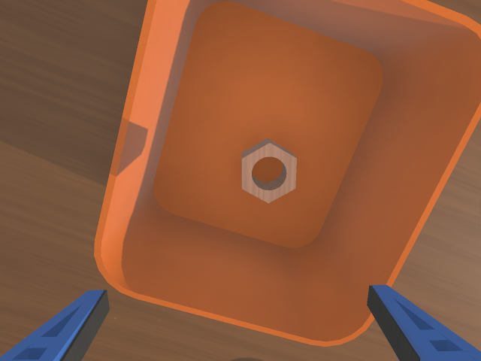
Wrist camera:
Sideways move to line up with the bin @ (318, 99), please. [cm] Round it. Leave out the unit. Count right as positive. +4
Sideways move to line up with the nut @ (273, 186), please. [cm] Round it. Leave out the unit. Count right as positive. +2
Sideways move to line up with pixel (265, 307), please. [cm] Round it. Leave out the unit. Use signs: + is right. +1
